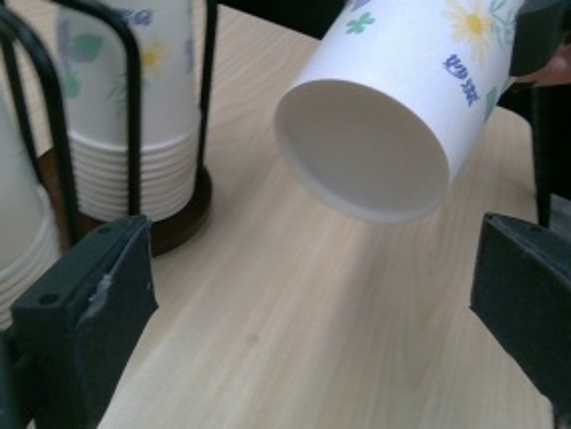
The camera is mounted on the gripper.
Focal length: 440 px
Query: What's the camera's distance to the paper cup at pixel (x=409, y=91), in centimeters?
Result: approx. 10.9 cm
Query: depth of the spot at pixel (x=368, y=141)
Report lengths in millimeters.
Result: approx. 122 mm
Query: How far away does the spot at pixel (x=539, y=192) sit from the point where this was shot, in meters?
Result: approx. 0.373 m
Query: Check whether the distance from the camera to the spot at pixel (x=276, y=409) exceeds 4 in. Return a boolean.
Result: true
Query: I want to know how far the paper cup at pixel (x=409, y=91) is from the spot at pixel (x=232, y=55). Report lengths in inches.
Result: approx. 14.5 in
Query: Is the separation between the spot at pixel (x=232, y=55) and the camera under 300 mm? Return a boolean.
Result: false
